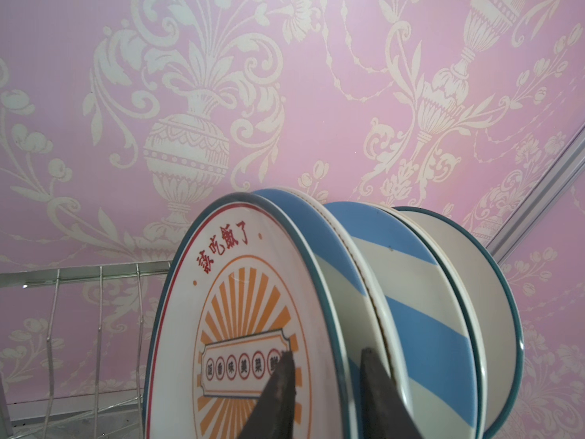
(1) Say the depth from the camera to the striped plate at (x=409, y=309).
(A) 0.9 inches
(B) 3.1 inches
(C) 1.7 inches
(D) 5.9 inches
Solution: (D)
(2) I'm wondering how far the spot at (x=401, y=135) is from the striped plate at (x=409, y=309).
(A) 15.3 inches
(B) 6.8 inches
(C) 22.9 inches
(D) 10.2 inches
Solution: (D)
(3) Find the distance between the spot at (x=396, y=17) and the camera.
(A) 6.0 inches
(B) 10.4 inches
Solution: (B)
